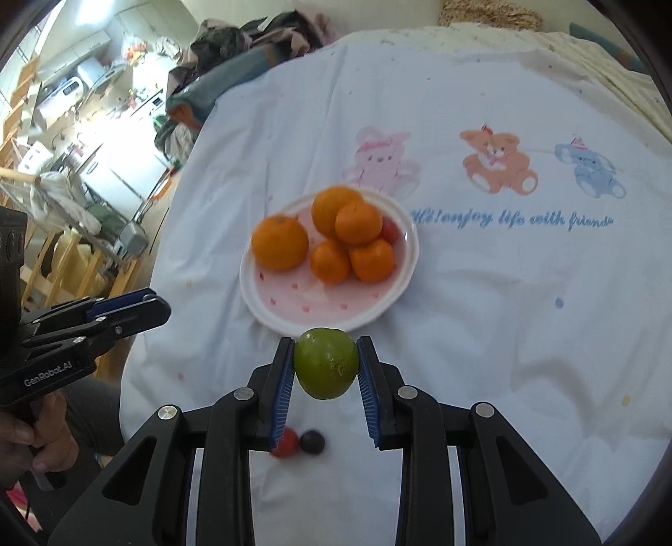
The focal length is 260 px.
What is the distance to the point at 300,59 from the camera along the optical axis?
56.8 cm

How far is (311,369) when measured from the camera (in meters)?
0.106

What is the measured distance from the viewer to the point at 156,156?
79.56 inches

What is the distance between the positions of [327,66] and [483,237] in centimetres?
59.6

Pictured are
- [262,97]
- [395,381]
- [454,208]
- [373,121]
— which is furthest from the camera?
[262,97]

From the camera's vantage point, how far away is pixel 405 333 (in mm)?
216

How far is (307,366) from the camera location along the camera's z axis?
0.107 meters

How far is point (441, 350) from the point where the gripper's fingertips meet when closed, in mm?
118

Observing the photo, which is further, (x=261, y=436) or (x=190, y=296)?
(x=190, y=296)

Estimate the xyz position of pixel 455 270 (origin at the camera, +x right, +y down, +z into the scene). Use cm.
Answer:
(12.2, -0.8, 22.3)

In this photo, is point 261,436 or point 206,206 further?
point 206,206

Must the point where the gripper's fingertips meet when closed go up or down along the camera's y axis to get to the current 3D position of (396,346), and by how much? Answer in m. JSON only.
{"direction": "down", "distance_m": 0.022}

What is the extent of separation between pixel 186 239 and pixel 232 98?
0.341m

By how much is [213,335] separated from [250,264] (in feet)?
0.308

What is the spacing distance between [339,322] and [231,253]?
0.180 metres

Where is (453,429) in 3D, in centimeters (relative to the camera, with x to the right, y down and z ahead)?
(4.0, 4.7, 6.4)

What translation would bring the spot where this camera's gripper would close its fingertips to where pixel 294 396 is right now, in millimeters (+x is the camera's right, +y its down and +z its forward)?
(-30, 73, 94)

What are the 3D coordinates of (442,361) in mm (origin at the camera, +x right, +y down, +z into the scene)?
(96, 68, 191)

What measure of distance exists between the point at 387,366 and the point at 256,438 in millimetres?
58

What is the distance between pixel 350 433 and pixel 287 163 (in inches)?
15.12

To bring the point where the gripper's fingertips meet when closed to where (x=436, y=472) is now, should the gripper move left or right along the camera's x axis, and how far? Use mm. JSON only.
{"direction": "right", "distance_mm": 25}

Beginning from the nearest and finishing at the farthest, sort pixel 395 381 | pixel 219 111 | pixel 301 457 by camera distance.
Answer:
1. pixel 395 381
2. pixel 301 457
3. pixel 219 111

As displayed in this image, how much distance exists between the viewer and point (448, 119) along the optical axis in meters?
0.318

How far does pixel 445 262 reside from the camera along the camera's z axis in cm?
23.2

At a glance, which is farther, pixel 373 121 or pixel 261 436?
pixel 373 121

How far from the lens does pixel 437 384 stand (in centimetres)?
18.3

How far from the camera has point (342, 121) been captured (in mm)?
396
